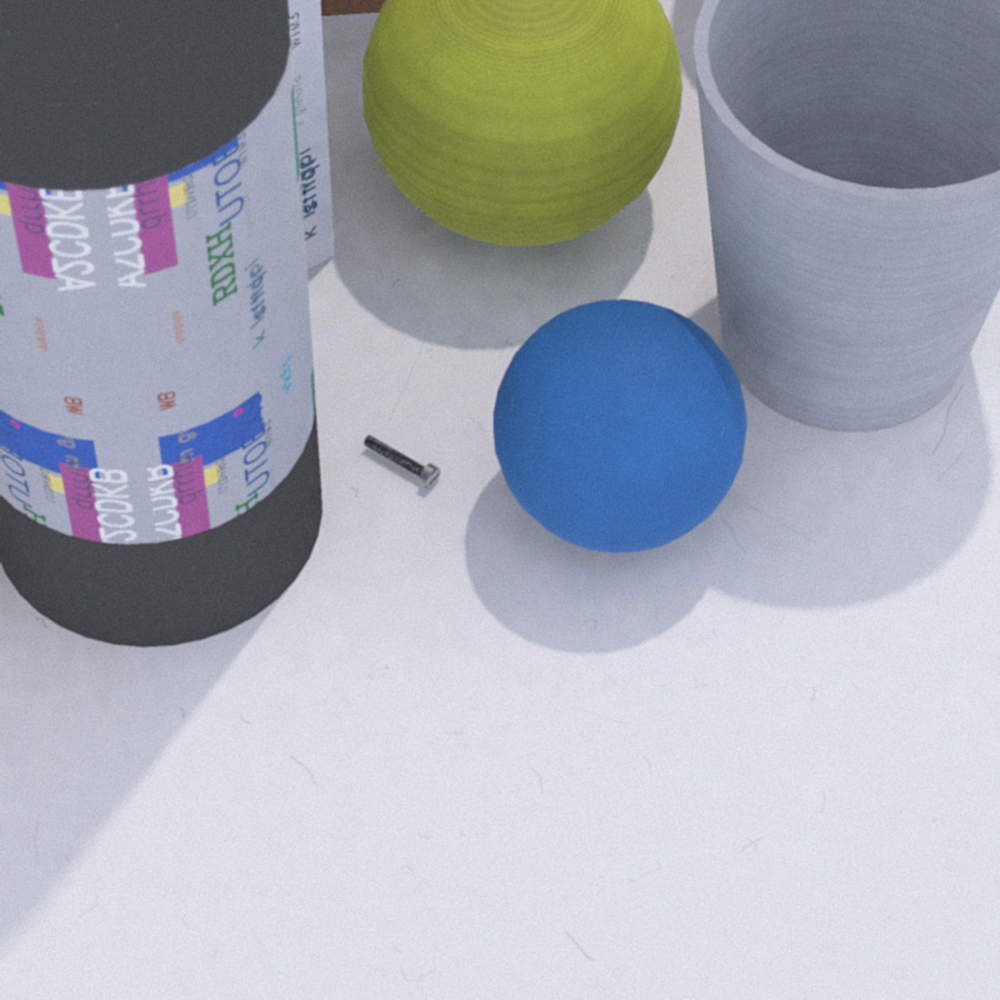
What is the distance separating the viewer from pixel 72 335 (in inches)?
21.79

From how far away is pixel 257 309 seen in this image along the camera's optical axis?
56.9cm

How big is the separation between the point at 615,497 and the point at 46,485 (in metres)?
0.12

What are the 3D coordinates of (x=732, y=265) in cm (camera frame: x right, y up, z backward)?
(5.2, 5.3, -64.9)

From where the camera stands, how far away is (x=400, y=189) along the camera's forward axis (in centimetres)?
69.2

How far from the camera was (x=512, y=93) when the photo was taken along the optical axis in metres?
0.66

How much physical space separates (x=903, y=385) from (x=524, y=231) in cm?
9.7

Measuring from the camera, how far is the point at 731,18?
63.8cm

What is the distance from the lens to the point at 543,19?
660mm

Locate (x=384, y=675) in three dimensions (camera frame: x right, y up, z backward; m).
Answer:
(-0.026, -0.039, -0.637)

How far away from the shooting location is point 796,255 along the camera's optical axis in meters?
0.62

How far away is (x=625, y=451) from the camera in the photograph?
61.5cm

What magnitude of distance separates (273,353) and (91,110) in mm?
93

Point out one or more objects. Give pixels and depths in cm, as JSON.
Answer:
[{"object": "ball", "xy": [619, 425], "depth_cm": 61.5}]

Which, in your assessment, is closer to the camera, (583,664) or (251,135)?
(251,135)

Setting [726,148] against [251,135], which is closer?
[251,135]

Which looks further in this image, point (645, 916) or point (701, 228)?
point (701, 228)

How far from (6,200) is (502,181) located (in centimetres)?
16.9
